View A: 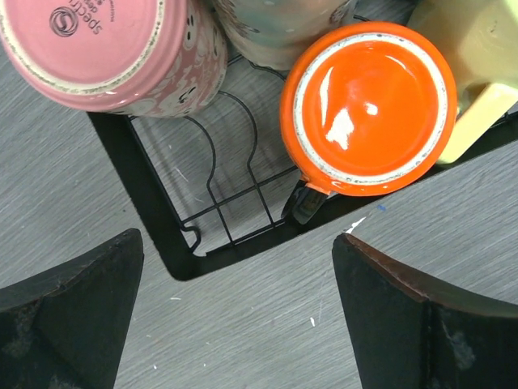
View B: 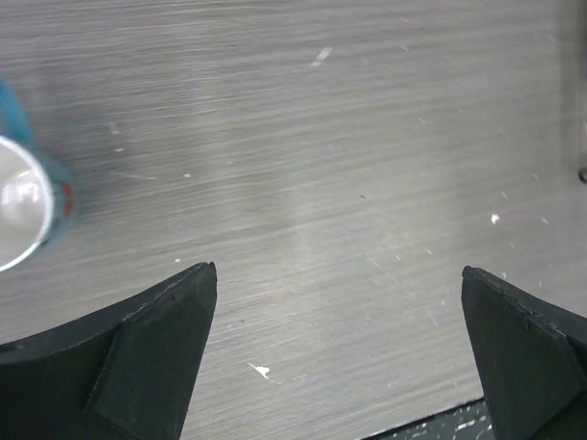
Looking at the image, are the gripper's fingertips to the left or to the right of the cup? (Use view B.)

Right.

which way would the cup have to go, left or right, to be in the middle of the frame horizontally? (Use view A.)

Left.

